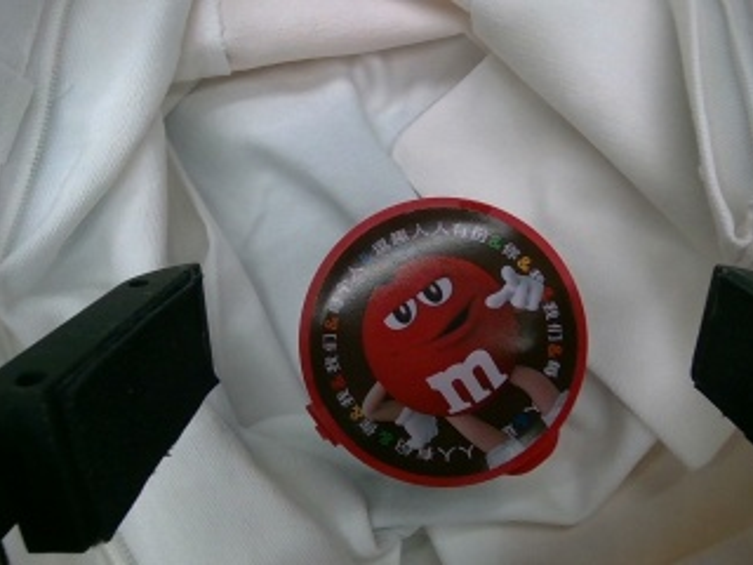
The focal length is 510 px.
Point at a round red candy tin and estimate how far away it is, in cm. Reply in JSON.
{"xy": [445, 340], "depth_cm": 11.1}
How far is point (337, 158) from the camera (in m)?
0.19
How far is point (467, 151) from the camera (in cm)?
19.4
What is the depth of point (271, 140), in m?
0.19
